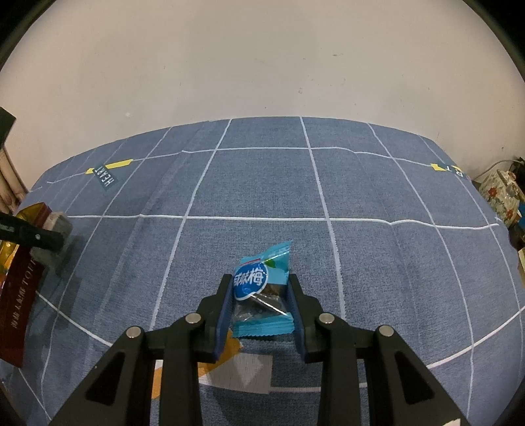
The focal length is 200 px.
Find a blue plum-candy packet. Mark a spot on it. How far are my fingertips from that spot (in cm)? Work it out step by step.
Where the fingertips would meet: at (260, 282), depth ≈ 12.9 cm
Blue plum-candy packet: at (261, 275), depth ≈ 10.2 cm
Ahead = object depth − fingertip depth = 10.2 − 12.9 = -2.7 cm
Right of the fingertips ≈ 0.1 cm
Down from the fingertips ≈ -1.1 cm
Straight-line distance = √(ahead² + right² + down²) = √((-2.7)² + 0.1² + (-1.1)²) = 2.9 cm
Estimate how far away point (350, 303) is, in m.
0.11
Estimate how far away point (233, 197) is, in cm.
18.8
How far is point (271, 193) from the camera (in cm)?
18.7
